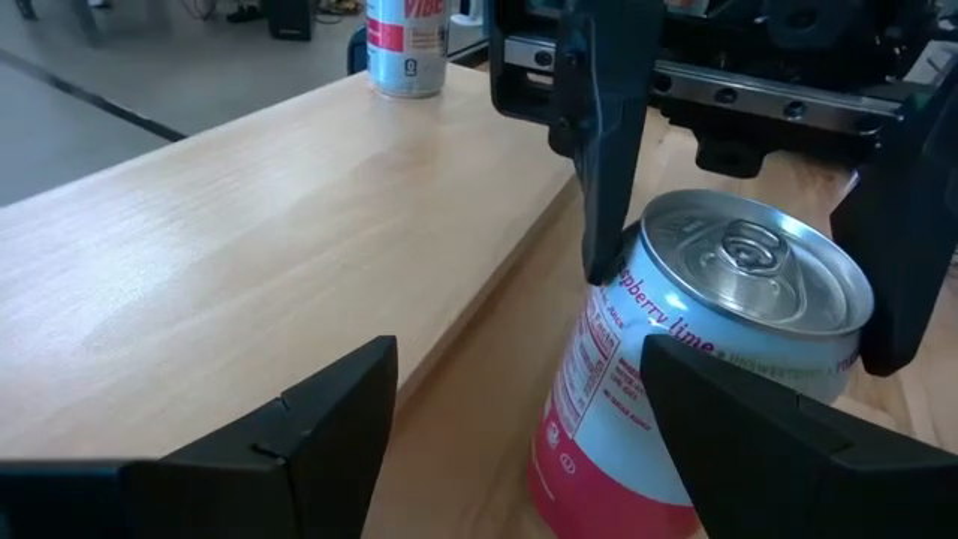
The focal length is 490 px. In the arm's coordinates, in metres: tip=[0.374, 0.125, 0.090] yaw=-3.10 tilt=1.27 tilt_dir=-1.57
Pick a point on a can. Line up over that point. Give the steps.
Can: pixel (397, 38)
Where the gripper would land: (491, 484)
Error right in the image ≈ -0.068 m
Error up in the image ≈ 0.271 m
Image right, in the arm's axes = (cos(yaw), sin(yaw)) = (cos(-3.10), sin(-3.10)) = (-0.999, -0.042)
Image up, in the arm's axes = (-sin(yaw), cos(yaw)) = (0.042, -0.999)
Move = error right · image right + error up · image up = -0.068 · (-0.999, -0.042) + 0.271 · (0.042, -0.999) = (0.079, -0.268) m
New position = tip + move = (0.374, 0.125) + (0.079, -0.268) = (0.453, -0.143) m
Distance to move = √(0.079² + (-0.268)²) = 0.279 m
Lined up already (within 0.02 m)? 0.279 ≥ 0.02, so no
